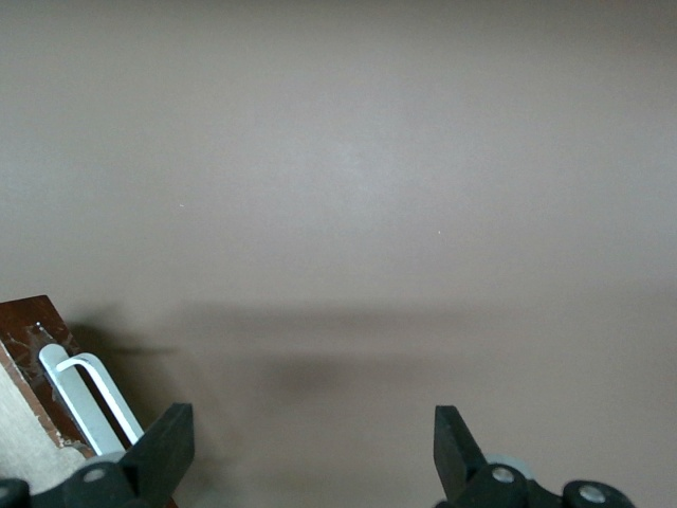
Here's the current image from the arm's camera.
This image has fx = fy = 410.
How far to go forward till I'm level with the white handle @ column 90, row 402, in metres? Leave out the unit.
0.212
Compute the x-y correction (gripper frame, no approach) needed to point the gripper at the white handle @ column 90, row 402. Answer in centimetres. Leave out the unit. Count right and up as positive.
(-22.8, -12.1)
